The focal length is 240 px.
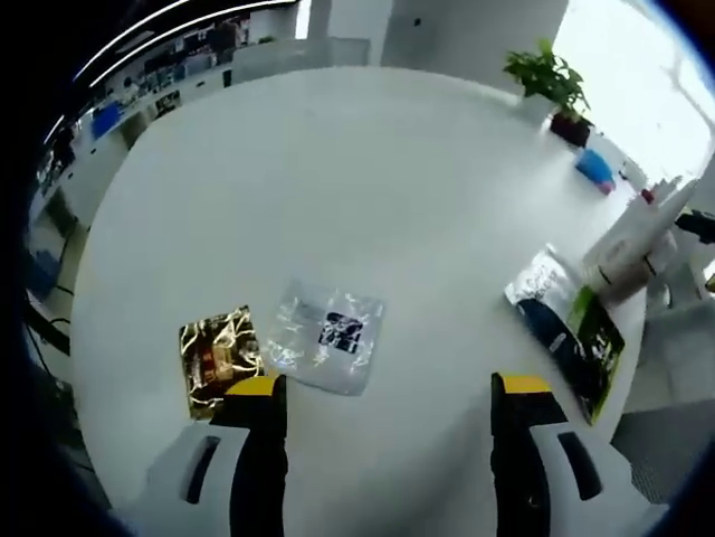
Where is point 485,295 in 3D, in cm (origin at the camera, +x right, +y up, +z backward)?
(7.9, -1.6, -16.6)

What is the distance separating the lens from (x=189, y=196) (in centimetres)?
18.5

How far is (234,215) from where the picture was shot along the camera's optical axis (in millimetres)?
176

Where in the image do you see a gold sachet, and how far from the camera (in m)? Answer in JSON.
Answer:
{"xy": [220, 358], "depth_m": 0.115}

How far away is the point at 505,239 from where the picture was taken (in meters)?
0.203

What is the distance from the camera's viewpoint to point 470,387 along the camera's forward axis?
128mm

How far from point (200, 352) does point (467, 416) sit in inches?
6.80

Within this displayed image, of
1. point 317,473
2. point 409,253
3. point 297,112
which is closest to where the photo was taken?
point 317,473

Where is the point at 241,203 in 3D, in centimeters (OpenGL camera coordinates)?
(-12.9, 6.7, -18.5)

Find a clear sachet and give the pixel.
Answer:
[327, 333]

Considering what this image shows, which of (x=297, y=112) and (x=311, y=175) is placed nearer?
(x=311, y=175)

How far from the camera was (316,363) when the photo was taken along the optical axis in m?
0.126

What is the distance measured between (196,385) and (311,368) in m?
0.081

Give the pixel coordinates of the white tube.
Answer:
(631, 241)

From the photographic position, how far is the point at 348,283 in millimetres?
157

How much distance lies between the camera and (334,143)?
0.256 metres

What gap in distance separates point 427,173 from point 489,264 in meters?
0.125

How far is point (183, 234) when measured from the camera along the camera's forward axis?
158 mm

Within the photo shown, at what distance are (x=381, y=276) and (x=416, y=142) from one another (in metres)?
0.223

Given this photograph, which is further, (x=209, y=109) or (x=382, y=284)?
(x=209, y=109)
